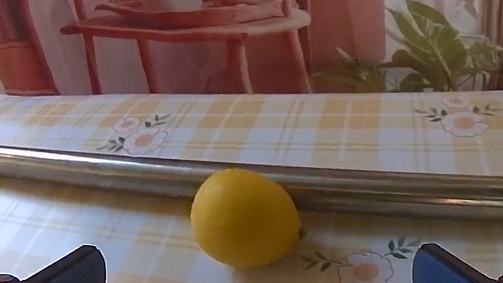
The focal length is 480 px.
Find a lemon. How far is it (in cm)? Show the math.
Position in the image: (244, 219)
Endpoints: (192, 206), (298, 233)
Apparent size = √((298 - 192)² + (233 - 206)²) = 109 px
Physical size ≈ 6.0 cm
Depth = focal length · physical size / apparent size = 480 · 6.0 / 109 = 26.4 cm
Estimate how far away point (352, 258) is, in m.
0.265
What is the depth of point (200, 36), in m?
0.741
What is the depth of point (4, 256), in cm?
30.4
